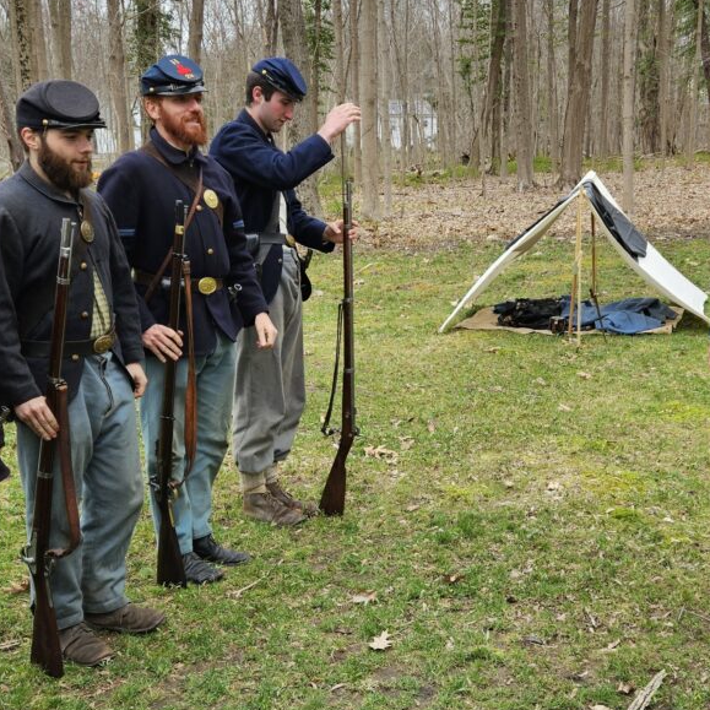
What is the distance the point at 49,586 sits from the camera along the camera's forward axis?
13.0 ft

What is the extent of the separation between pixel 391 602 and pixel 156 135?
2625 millimetres

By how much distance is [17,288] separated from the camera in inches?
146

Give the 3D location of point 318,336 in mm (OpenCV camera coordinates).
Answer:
(-419, -216, 10659)

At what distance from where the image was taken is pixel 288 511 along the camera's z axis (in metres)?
5.68

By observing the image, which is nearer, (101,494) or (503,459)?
(101,494)

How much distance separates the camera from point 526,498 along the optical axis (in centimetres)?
580

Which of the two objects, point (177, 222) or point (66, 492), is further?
point (177, 222)

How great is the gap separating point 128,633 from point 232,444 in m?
1.81

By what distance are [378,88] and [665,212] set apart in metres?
6.17

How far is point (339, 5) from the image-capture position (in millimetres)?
21910

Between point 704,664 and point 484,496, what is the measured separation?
217cm

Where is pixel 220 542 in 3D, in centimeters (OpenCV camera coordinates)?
(-79, 111, 541)

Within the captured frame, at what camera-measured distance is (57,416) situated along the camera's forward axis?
146 inches

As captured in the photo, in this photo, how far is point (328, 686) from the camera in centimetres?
393

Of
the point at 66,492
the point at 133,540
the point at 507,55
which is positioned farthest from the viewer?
the point at 507,55

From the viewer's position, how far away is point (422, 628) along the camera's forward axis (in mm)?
4334

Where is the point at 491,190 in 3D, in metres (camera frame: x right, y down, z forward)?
(3.53, -4.24, 23.16)

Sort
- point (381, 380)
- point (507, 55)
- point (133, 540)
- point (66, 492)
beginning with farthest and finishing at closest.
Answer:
point (507, 55) → point (381, 380) → point (133, 540) → point (66, 492)

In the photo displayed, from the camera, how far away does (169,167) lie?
454 cm

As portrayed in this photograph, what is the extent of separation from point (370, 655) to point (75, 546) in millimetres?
1401

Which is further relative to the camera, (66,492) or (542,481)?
(542,481)

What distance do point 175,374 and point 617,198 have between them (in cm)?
1615
